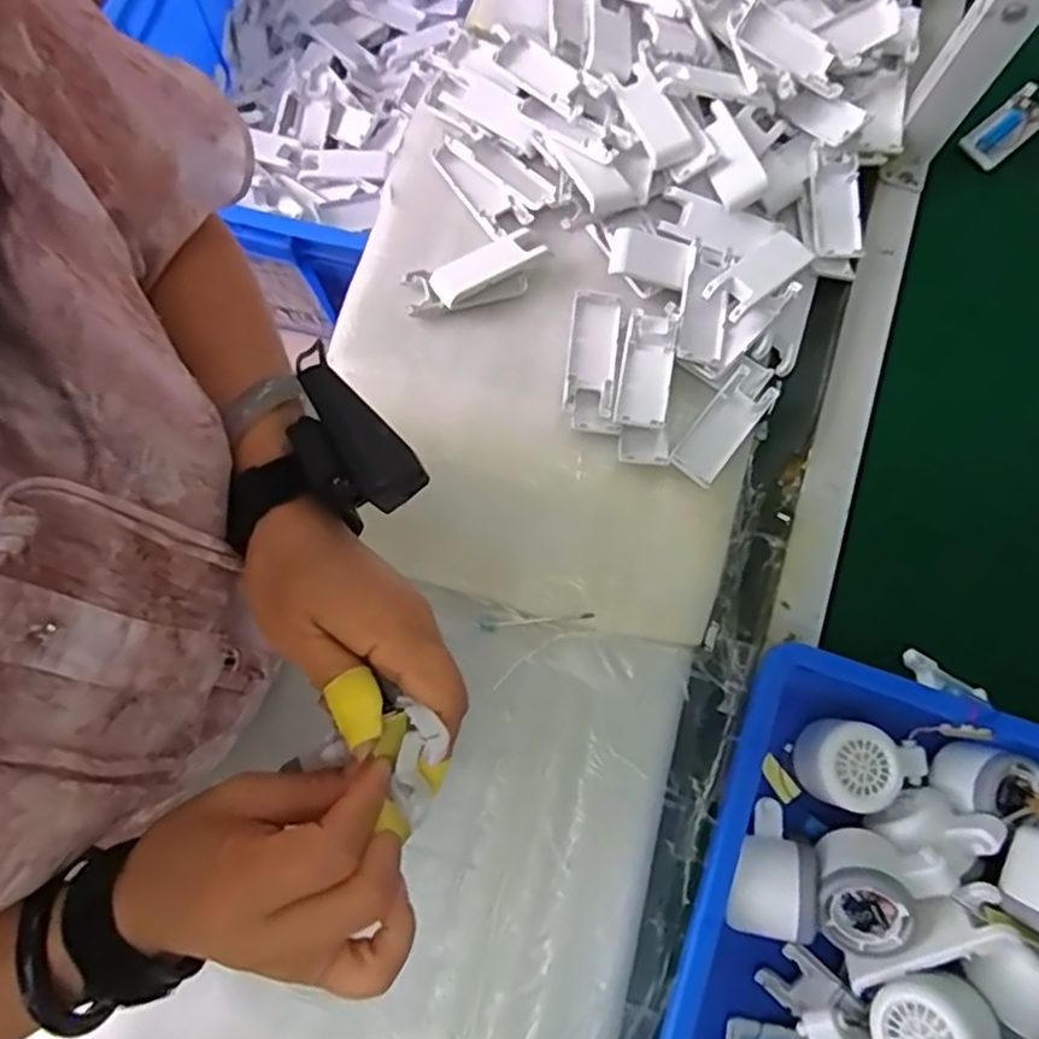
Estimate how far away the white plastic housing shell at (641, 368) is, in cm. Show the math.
Edge pixels: (653, 314), (637, 428)
Real size ≈ 9.2 cm
Size in pixels = √((653 - 637)² + (428 - 314)²) = 115 px
Focal length ≈ 720 px
Distance from the camera = focal length · real size / size in pixels = 720 · 9.2 / 115 = 57.6 cm
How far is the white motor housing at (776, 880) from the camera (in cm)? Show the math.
Edge pixels: (771, 798), (771, 939)
Real size ≈ 9.4 cm
Size in pixels = 939 - 798 = 141 px
Distance from the camera = focal length · real size / size in pixels = 720 · 9.4 / 141 = 48.0 cm
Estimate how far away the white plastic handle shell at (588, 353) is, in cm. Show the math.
Edge pixels: (599, 293), (584, 429)
Real size ≈ 11.2 cm
Size in pixels = √((599 - 584)² + (429 - 293)²) = 137 px
Distance from the camera = focal length · real size / size in pixels = 720 · 11.2 / 137 = 58.9 cm
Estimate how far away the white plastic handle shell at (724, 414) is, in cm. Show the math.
Edge pixels: (769, 367), (686, 475)
Real size ≈ 10.9 cm
Size in pixels = √((769 - 686)² + (475 - 367)²) = 136 px
Distance from the camera = focal length · real size / size in pixels = 720 · 10.9 / 136 = 57.7 cm
